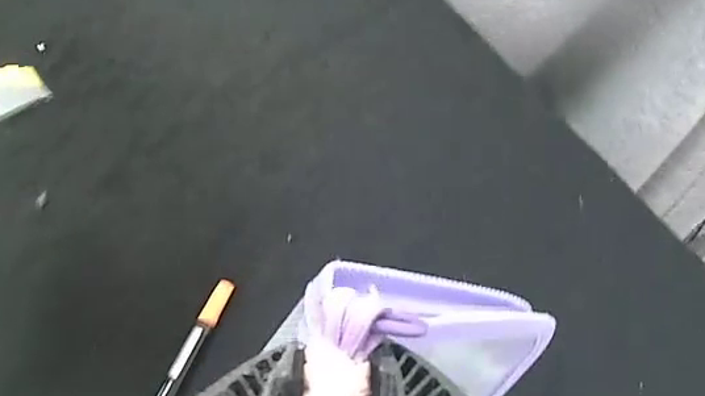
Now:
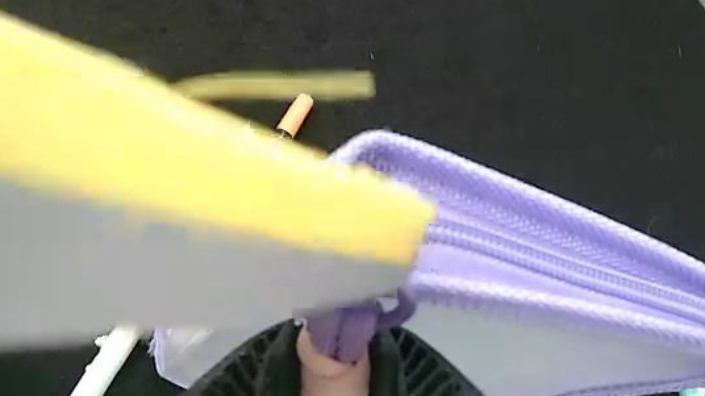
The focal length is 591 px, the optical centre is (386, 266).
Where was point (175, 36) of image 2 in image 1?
[99, 240]
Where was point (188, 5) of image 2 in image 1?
[112, 210]
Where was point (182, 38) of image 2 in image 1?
[106, 242]
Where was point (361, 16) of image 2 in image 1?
[274, 202]
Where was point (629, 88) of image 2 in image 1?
[525, 241]
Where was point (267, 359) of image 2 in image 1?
on the gripper
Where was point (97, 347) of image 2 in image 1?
out of view
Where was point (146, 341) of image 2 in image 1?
out of view
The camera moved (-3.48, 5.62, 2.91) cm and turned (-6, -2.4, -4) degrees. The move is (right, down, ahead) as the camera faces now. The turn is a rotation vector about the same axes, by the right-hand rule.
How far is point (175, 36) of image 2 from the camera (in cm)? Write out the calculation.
Match in image 1: (99, 240)
Lens distortion: small
With the camera's turn undone = (99, 240) rotated by (6, 2.4, 4) degrees = (130, 160)
Parallax in y = 160 − 36 = 124 px
Pixels from centre = 160 − 266 = -106 px
Depth = (focal length × move down − pixels from centre × move ahead) ÷ parallax = (591 × 5.62 − (-106) × 2.91) ÷ 124 = (3321.42 − (-308.46)) ÷ 124 = 3629.88 ÷ 124 = 29.3 cm
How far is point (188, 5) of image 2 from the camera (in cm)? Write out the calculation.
Match in image 1: (112, 210)
Lens distortion: small
With the camera's turn undone = (112, 210) rotated by (6, 2.4, 4) degrees = (144, 130)
Parallax in y = 130 − 5 = 125 px
Pixels from centre = 130 − 266 = -136 px
Depth = (focal length × move down − pixels from centre × move ahead) ÷ parallax = (591 × 5.62 − (-136) × 2.91) ÷ 125 = (3321.42 − (-395.76)) ÷ 125 = 3717.18 ÷ 125 = 29.7 cm
